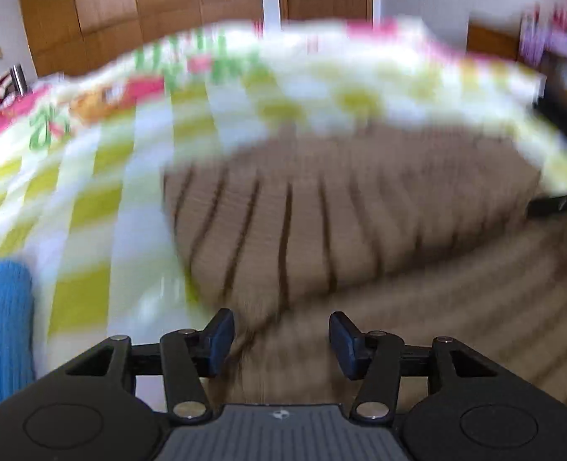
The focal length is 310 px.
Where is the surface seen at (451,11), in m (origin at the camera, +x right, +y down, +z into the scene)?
(1.190, -1.570, 1.559)

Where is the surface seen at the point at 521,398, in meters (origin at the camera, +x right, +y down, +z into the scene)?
(0.058, 0.039, 0.050)

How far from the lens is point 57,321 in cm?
17.1

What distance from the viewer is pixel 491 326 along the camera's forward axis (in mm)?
158

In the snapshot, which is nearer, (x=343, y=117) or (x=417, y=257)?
(x=417, y=257)

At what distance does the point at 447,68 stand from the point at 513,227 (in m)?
0.473

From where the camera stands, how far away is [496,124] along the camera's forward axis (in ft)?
1.150

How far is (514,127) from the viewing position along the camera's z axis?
34.7 cm

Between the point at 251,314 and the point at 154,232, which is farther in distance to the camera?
the point at 154,232

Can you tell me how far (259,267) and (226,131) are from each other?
0.217m

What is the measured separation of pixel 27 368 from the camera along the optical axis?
130mm

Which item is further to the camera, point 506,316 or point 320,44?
point 320,44

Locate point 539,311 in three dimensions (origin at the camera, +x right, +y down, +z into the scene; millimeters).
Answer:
(181, 54, 159)

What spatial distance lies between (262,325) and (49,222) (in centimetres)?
25.3

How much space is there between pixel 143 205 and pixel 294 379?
0.200m

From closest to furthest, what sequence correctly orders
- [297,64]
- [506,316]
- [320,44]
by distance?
1. [506,316]
2. [297,64]
3. [320,44]

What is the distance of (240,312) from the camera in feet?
0.568

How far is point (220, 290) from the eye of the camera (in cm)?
18.4

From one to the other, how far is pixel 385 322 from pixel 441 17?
8.202 feet

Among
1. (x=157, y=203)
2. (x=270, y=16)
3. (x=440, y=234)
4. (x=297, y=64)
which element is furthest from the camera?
(x=270, y=16)

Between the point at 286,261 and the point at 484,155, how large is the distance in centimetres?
26.4

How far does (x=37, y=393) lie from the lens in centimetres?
4.9

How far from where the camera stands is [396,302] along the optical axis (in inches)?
6.98
